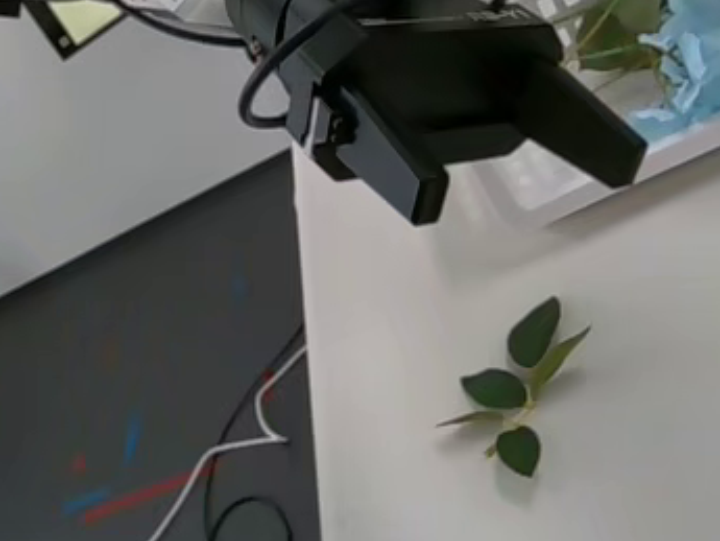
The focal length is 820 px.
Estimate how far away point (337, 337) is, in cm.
73.1
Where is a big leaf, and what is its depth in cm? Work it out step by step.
Location: (537, 331)
Edge pixels: (512, 357), (560, 310)
Apparent span = √((560 - 512)² + (357 - 310)²) = 67 px
Real span ≈ 5.2 cm
Distance from the camera = focal length × real span / apparent span = 820 × 5.2 / 67 = 63.6 cm
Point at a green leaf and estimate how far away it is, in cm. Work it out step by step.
Location: (493, 387)
Edge pixels: (464, 388), (524, 388)
Apparent span = 524 - 464 = 60 px
Real span ≈ 4.4 cm
Distance from the camera = focal length × real span / apparent span = 820 × 4.4 / 60 = 60.1 cm
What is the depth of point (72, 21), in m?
1.924
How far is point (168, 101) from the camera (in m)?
2.700
